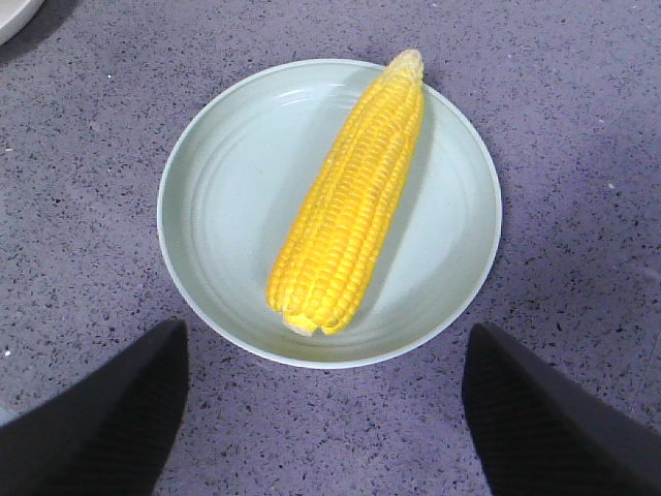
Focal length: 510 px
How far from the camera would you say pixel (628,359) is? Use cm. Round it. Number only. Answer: 29
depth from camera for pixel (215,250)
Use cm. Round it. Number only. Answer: 30
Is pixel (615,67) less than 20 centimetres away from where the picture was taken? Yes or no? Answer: No
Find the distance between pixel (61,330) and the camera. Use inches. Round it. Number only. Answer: 11
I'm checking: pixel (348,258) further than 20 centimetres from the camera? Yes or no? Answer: Yes
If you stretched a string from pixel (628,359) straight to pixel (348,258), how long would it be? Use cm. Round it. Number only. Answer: 17
